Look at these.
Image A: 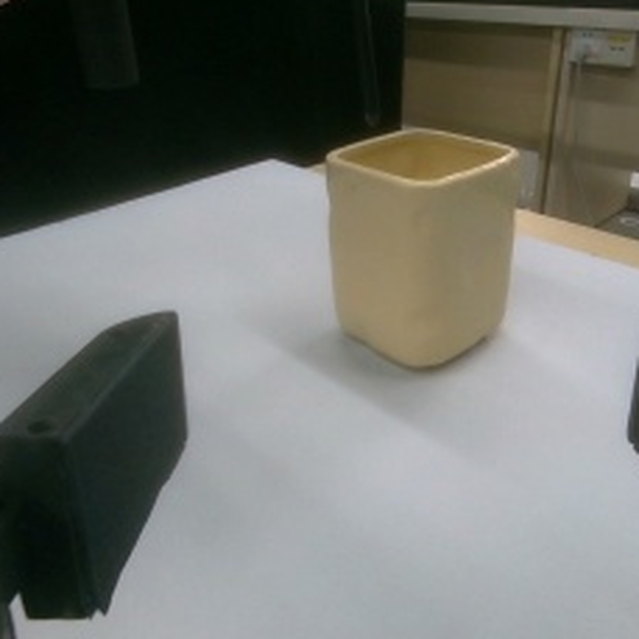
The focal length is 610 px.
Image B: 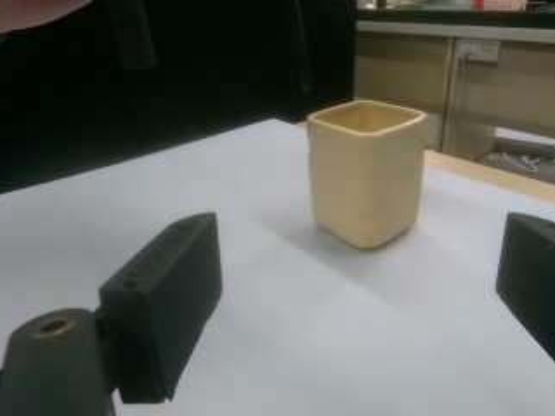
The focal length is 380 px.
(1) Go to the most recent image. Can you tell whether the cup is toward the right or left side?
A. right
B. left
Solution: A.
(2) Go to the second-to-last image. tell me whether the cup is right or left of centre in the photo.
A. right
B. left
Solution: A.
